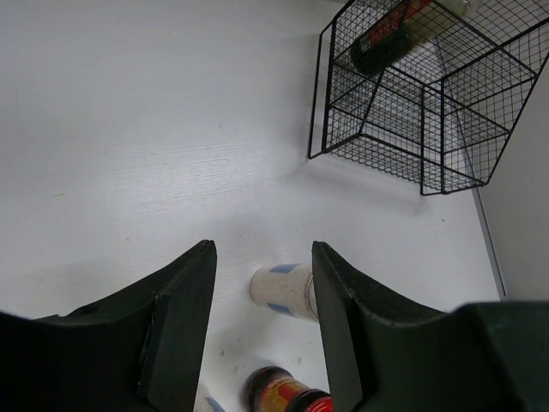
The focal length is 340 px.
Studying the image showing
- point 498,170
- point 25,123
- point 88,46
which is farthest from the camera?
point 498,170

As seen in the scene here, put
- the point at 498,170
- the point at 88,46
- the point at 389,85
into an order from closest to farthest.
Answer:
1. the point at 88,46
2. the point at 389,85
3. the point at 498,170

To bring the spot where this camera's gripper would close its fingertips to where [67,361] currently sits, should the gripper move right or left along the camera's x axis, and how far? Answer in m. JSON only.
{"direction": "left", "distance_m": 0.025}

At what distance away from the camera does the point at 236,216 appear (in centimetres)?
43.3

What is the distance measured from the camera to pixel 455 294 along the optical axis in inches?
23.67

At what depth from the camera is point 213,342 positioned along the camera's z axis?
1.299 feet

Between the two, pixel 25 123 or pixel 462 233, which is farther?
pixel 462 233

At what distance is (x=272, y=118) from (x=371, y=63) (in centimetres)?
17.2

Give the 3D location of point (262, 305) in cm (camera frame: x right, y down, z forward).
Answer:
(-1.8, 11.5, 41.0)

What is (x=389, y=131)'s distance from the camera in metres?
0.57

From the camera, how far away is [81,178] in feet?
1.18

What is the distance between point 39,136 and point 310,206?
1.101 feet

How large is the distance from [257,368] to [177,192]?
0.781 feet

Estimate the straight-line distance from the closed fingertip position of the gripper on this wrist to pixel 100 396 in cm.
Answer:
9.7

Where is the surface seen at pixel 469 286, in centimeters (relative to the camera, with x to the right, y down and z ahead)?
(36.1, 14.1, 62.4)

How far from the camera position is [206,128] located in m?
0.43

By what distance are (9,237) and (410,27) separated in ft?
1.69

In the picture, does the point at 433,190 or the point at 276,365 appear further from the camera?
the point at 433,190

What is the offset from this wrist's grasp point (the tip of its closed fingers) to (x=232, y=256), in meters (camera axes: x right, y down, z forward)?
(-0.051, 0.041, 0.274)

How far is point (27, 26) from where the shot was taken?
35.7 centimetres

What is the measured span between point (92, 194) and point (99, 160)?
39 millimetres

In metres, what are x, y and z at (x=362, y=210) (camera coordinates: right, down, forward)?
(0.135, 0.000, 0.531)

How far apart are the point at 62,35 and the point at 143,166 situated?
168mm

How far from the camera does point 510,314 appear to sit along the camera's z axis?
3.3 centimetres

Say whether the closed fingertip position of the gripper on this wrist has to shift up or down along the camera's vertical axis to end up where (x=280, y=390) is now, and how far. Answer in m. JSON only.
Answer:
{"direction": "down", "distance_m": 0.174}

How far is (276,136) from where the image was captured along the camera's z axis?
18.87 inches

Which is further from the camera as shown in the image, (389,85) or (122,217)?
(389,85)
